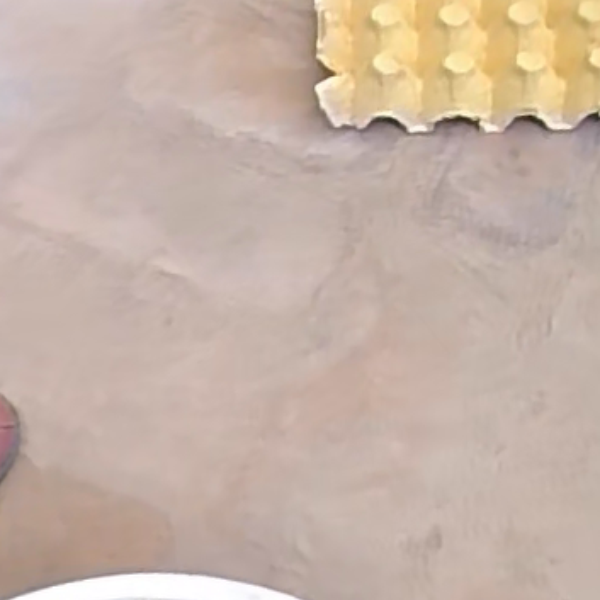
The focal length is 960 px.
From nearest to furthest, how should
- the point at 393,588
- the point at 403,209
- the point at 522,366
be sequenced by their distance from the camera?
the point at 393,588 → the point at 522,366 → the point at 403,209

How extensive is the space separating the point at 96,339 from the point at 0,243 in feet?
0.342

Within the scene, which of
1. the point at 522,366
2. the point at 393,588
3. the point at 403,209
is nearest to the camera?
the point at 393,588

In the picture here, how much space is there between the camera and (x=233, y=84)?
27.91 inches

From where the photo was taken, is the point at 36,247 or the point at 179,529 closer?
the point at 179,529

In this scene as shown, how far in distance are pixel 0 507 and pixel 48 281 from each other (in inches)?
6.11

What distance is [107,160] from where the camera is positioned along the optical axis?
2.236 ft

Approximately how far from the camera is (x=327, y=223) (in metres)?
0.643

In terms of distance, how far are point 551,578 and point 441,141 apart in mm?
301

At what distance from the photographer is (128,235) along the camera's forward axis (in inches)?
25.46

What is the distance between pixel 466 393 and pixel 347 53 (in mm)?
271

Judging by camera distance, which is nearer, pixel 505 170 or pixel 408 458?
pixel 408 458

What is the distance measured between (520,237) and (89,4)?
408 mm

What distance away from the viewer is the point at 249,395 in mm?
580

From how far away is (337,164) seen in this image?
2.194 feet

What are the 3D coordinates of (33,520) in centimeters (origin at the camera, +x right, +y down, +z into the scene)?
(-14.8, 12.3, 53.6)

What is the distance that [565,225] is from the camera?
631 mm

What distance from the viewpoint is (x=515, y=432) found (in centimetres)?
56.2

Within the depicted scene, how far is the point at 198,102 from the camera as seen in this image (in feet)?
2.307

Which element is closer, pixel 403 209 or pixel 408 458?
pixel 408 458

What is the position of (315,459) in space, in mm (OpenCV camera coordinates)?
(9, 92, 556)

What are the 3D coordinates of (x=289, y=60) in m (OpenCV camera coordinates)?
(-0.008, -0.178, 0.709)

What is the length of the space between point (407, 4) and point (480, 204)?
0.172 metres
